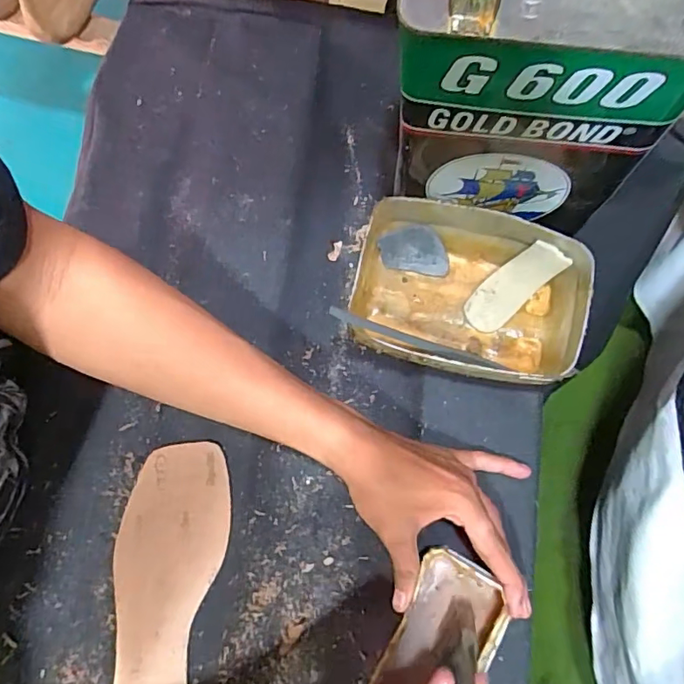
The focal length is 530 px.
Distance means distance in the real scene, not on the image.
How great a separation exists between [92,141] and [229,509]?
38.2 cm

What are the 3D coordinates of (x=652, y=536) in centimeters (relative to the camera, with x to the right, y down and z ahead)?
(30.7, 19.2, 52.5)

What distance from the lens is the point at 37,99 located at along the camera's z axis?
32.45 inches

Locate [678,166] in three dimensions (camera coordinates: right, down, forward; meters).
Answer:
(0.349, -0.182, 0.550)

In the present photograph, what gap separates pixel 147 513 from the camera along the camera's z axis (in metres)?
0.435

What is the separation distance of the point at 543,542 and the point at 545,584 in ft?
0.229

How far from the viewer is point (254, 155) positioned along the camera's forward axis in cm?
51.5

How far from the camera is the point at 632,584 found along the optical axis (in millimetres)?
552

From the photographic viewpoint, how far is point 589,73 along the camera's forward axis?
10.69 inches

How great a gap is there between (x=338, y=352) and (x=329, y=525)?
0.512 ft

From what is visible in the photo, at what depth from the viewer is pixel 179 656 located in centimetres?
41.3

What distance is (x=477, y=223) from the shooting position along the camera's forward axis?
0.437 metres

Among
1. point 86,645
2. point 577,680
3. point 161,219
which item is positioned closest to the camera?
point 86,645

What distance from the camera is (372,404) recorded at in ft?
1.596

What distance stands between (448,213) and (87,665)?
459mm

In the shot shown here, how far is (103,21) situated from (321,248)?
0.370 metres

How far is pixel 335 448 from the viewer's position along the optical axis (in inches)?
14.95

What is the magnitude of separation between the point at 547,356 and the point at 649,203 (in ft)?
0.865

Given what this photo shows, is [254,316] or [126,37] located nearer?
[254,316]

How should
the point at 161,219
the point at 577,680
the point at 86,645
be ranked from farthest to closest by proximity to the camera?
the point at 577,680 → the point at 161,219 → the point at 86,645

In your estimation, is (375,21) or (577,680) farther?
(577,680)

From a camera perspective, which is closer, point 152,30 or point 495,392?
point 495,392

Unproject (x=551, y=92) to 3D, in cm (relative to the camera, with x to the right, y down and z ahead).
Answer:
(11.4, -13.6, 28.9)
